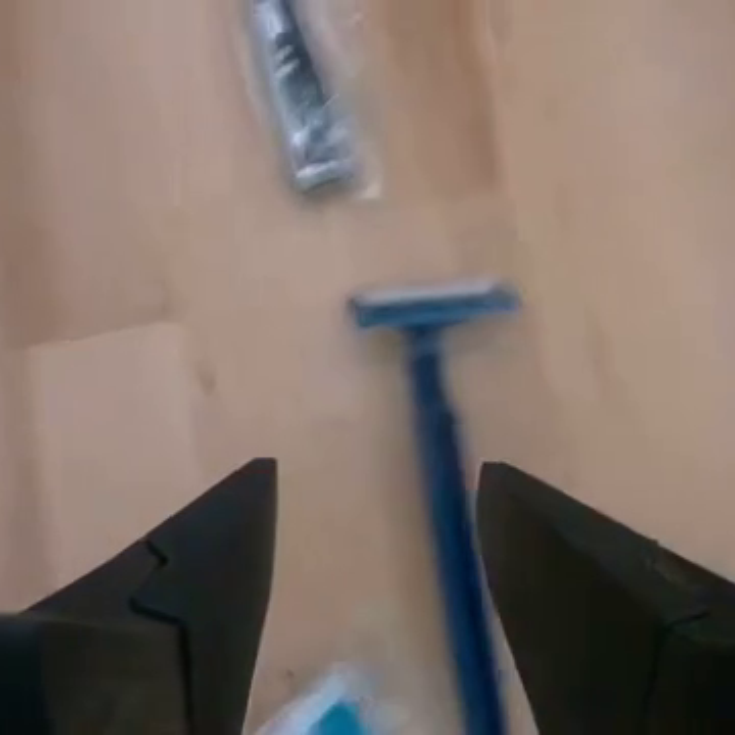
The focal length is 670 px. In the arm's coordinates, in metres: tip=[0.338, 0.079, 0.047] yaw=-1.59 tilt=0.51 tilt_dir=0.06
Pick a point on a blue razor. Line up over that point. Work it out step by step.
Blue razor: pixel (431, 437)
Going straight down, the gripper lands at: (379, 479)
Gap right in the picture ≈ 0.013 m
Gap up in the picture ≈ 0.010 m
Picture right, in the arm's axes = (cos(yaw), sin(yaw)) = (cos(-1.59), sin(-1.59)) = (-0.019, -1.000)
Picture up, in the arm's axes = (-sin(yaw), cos(yaw)) = (1.000, -0.019)
Move = gap right * picture right + gap up * picture up = 0.013 * (-0.019, -1.000) + 0.010 * (1.000, -0.019) = (0.010, -0.013) m
Goal = tip + move = (0.338, 0.079) + (0.010, -0.013) = (0.348, 0.066) m
Distance to move = sqrt(0.010^2 + (-0.013)^2) = 0.016 m
Lined up already (within 0.02 m)? 0.016 < 0.02, so yes
